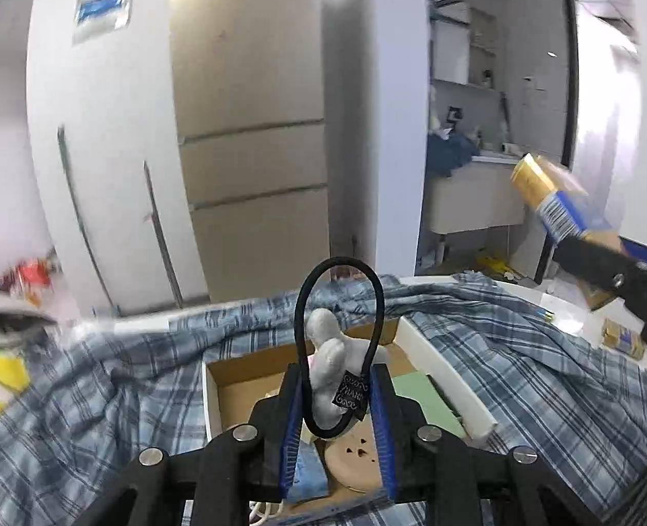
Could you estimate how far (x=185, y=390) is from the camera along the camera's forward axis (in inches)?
12.90

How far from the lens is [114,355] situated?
0.310 metres

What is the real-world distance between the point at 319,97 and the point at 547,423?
3.705 feet

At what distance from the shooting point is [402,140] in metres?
1.268

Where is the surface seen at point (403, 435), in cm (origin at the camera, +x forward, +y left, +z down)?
(7.4, -2.1, 4.6)

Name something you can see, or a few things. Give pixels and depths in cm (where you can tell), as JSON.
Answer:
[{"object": "blue plaid shirt", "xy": [543, 356], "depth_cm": 31.1}, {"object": "cardboard box", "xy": [214, 392]}, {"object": "blue packet", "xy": [309, 469], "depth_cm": 21.8}, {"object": "tan disc", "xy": [355, 461], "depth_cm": 23.0}]

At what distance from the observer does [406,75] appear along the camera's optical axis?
1.136 meters

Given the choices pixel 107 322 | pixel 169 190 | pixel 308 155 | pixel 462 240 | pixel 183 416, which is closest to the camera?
pixel 183 416

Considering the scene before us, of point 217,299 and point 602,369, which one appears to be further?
point 217,299

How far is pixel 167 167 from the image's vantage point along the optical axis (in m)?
1.398

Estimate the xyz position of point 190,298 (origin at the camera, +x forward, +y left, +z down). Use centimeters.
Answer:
(154.7, 69.8, 17.2)

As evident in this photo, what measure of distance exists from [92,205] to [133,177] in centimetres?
28.0

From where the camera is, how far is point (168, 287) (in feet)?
5.424

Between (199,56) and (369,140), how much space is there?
0.798m

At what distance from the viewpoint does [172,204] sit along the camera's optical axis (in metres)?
1.482

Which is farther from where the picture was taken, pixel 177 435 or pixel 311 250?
pixel 311 250

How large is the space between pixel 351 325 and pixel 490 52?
2170 mm

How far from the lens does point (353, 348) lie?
0.396 ft
